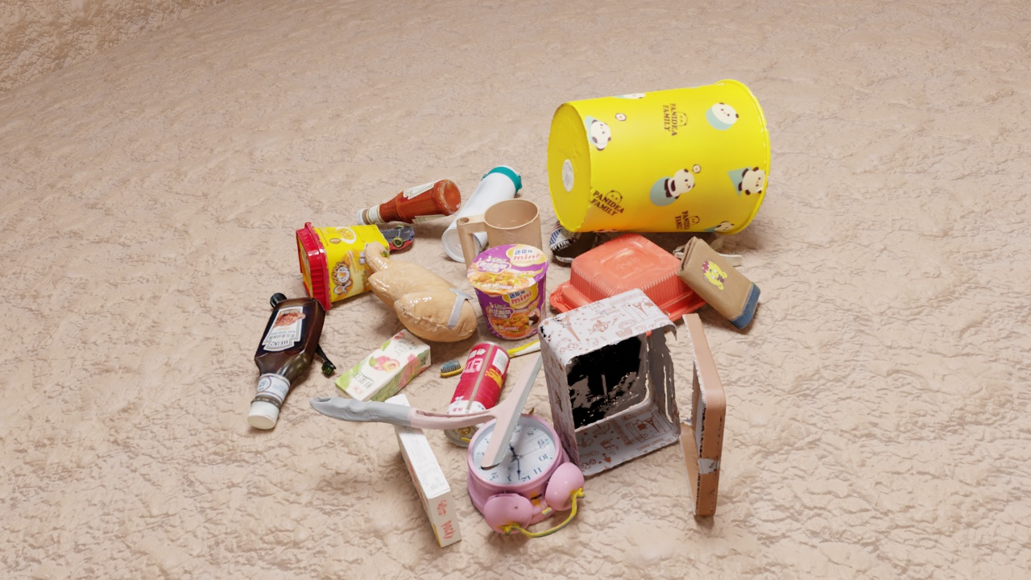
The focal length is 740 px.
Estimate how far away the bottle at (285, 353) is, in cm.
99.4
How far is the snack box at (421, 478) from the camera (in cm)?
80.6
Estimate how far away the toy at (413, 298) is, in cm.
104.1
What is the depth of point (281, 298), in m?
1.06
